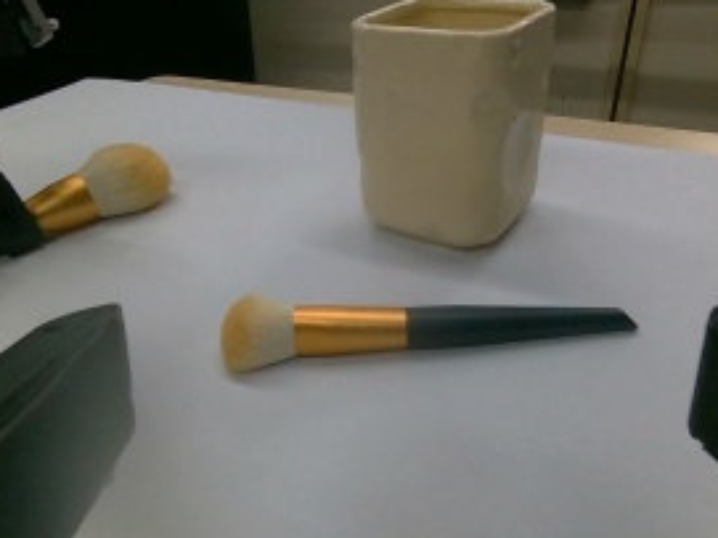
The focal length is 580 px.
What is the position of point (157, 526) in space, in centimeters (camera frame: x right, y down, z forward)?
(-6.4, 8.2, 18.0)

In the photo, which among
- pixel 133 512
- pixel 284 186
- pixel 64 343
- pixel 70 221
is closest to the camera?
pixel 64 343

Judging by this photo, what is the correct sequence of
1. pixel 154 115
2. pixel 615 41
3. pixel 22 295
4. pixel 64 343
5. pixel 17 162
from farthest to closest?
pixel 615 41
pixel 154 115
pixel 17 162
pixel 22 295
pixel 64 343

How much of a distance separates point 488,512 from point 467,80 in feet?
0.566

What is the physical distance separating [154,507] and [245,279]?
0.131 metres

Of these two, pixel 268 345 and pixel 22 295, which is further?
pixel 22 295

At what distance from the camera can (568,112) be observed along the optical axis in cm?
147.0

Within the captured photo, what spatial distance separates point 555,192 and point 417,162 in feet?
0.374

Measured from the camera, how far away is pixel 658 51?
1.320 m

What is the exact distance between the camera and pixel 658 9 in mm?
1278

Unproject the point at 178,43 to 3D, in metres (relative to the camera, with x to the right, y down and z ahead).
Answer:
(-0.401, -0.501, 1.289)

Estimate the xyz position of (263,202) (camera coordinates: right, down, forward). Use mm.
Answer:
(-60, -42, 365)

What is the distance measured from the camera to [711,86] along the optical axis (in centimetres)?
130.2

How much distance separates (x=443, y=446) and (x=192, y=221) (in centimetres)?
22.0

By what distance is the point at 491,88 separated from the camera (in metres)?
0.250

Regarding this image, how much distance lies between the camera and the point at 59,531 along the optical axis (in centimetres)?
6.7

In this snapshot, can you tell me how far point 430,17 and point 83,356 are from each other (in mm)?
297

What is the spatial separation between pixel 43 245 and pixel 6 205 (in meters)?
0.035

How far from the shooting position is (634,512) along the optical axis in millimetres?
172

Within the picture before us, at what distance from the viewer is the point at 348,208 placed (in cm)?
35.0

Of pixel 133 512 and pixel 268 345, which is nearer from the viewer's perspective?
pixel 133 512

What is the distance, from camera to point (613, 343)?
0.235m

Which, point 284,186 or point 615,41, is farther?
point 615,41
